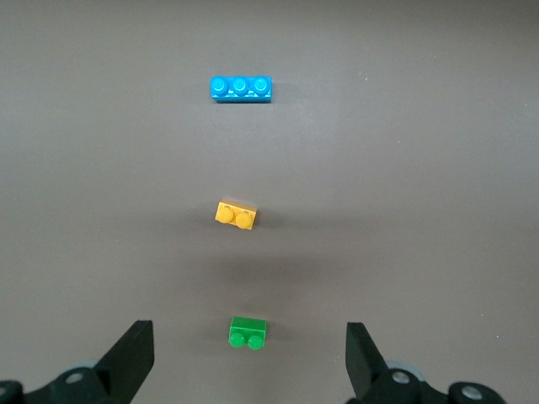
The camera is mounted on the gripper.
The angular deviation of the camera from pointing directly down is 8°.
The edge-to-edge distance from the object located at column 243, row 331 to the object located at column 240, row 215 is 17.6 cm.
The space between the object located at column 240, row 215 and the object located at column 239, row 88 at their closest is 15.9 cm.
